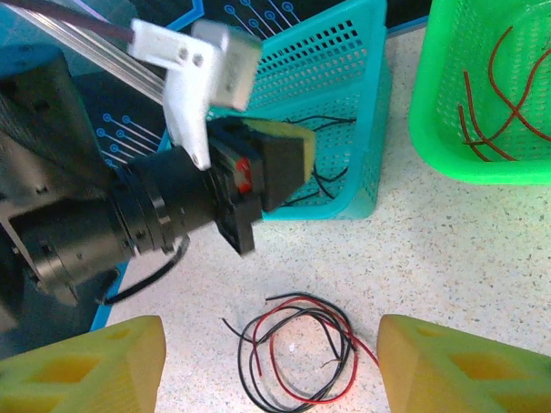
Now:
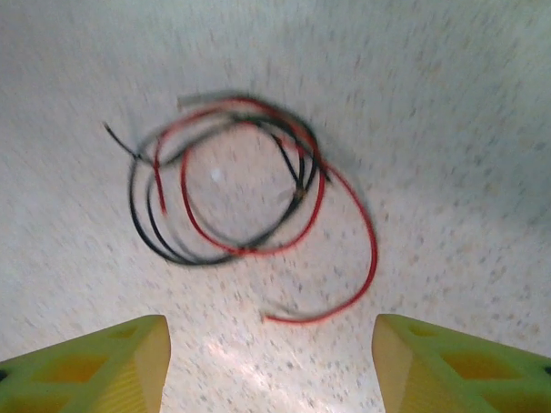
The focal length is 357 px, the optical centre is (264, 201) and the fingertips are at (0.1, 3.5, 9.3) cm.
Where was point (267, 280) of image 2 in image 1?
out of view
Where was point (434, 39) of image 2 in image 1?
[406, 255]
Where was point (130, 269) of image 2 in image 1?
out of view
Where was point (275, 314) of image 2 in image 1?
out of view
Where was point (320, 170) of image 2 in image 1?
[353, 343]
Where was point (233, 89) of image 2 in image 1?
[297, 291]
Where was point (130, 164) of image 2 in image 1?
[238, 342]
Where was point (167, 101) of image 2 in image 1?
[259, 299]
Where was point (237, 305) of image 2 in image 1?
out of view
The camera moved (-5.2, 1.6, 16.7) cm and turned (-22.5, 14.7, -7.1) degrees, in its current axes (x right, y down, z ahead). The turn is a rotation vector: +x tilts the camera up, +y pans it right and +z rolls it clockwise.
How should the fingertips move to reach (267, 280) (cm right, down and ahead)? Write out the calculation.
In image 1: out of view, so can't triangulate
Estimated depth ~ 23.3 cm
Right of the camera = (x - centre x) * depth / focal length = (267 - 264) * 23.3 / 357 = 0.2 cm
Down from the camera = (y - centre y) * depth / focal length = (280 - 201) * 23.3 / 357 = 5.2 cm
From the fingertips = (right, down, depth) - fingertips = (0.2, 5.2, 23.3) - (0.1, 3.5, 9.3) = (0.1, 1.7, 14.0) cm
Between the fingers? no
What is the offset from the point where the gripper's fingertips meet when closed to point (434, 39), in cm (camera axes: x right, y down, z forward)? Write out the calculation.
In image 1: (406, 255)
Lens distortion: small
With the camera's turn undone = (406, 255) rotated by (22.5, -14.7, 7.1) degrees = (309, 124)
Disparity in x = 309 - 434 = -125 px
Pixels from centre = 309 - 264 = 45 px
Depth = (focal length * move right - pixels from centre * move ahead) / disparity = (357 * (-5.2) - 45 * 16.7) / (-125) = (-1856.4 - 751.5) / (-125) = -2607.9 / (-125) = 20.9 cm
Right of the camera = (x - centre x) * depth / focal length = (434 - 264) * 20.9 / 357 = 10.0 cm
Down from the camera = (y - centre y) * depth / focal length = (39 - 201) * 20.9 / 357 = -9.5 cm
From the fingertips = (right, down, depth) - fingertips = (10.0, -9.5, 20.9) - (0.1, 3.5, 9.3) = (9.9, -13.0, 11.6) cm
Between the fingers? no
